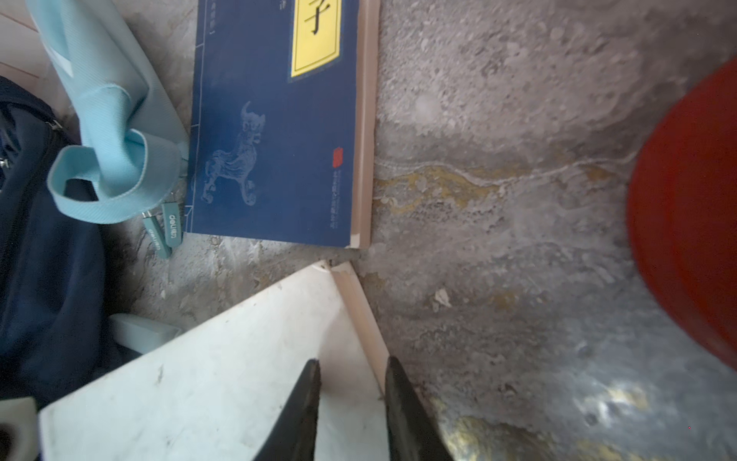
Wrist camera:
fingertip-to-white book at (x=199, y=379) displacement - Left: 6 cm, down: 1 cm, forward: 0 cm.
